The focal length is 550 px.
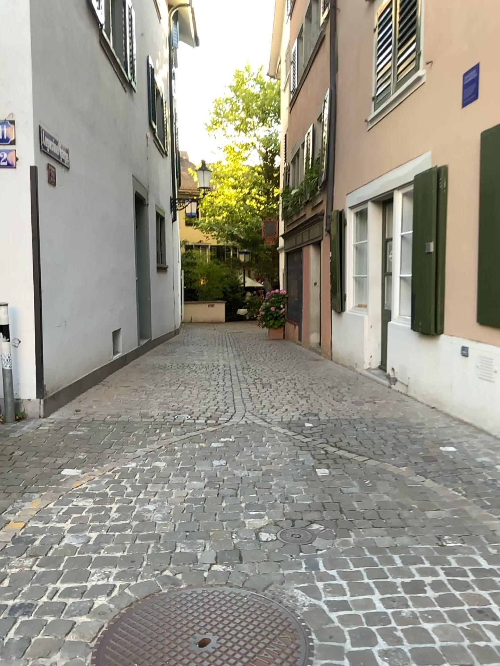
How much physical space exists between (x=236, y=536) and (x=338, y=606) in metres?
0.70

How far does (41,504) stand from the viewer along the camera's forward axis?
3.00 metres

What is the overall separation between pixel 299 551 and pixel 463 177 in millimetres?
3507

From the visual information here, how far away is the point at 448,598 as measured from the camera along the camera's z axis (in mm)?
2086

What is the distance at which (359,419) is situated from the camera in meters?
4.85

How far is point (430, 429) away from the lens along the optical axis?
14.6 feet

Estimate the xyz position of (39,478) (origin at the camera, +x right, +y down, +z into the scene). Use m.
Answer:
(-1.28, 0.94, 3.39)

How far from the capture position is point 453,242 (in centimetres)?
484

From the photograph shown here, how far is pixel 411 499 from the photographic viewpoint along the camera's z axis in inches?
120

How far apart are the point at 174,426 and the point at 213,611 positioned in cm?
267

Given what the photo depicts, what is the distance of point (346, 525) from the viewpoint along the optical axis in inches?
108

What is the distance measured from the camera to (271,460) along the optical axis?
3.76m

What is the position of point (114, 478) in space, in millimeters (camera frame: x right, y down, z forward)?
(-820, 936, 3385)

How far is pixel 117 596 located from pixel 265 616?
0.58 metres

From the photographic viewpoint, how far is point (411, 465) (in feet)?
11.8

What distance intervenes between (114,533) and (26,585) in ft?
1.69

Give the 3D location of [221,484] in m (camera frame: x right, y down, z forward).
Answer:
(-0.16, 0.95, 3.31)

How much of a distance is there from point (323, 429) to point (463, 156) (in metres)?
2.58
